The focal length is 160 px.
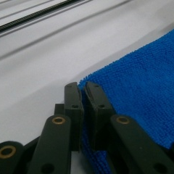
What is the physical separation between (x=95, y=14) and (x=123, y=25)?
0.03 metres

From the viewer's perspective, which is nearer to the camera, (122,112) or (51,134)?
(51,134)

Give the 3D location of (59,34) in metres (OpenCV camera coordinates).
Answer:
(-0.025, -0.048, 0.141)

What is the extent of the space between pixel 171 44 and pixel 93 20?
0.07m

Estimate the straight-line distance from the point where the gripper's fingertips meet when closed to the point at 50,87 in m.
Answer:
0.02

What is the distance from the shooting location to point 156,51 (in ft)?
0.43

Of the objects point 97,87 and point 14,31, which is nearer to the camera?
point 97,87

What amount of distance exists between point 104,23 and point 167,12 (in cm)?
8.8

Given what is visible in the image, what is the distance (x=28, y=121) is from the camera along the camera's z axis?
101mm

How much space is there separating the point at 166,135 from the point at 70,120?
64 millimetres

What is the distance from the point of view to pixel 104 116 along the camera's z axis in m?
0.07

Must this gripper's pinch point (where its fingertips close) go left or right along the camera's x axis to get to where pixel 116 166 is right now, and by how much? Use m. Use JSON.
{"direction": "right", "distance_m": 0.019}

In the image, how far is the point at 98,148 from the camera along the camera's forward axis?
0.262 ft

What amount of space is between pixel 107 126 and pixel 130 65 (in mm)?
61

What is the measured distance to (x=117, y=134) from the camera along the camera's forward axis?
0.06 meters

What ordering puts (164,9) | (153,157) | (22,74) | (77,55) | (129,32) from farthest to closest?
(164,9), (129,32), (77,55), (22,74), (153,157)

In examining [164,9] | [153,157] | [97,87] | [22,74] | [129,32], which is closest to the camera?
[153,157]

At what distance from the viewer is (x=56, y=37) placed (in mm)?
139

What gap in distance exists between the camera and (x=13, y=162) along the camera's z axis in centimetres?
4.9

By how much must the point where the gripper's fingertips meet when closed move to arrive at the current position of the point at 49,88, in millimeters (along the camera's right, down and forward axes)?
(-22, -6, 1)

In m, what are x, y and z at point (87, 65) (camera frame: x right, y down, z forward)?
(0.000, -0.018, 0.134)

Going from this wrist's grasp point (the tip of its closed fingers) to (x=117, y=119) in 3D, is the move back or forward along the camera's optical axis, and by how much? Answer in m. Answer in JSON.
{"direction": "back", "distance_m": 0.043}

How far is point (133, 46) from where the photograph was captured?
15.8cm

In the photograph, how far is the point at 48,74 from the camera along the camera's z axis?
12.0cm

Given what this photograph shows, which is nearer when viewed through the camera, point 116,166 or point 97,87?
point 116,166

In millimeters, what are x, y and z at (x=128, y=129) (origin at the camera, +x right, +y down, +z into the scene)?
(16, 17, 66)

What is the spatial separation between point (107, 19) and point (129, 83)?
87 millimetres
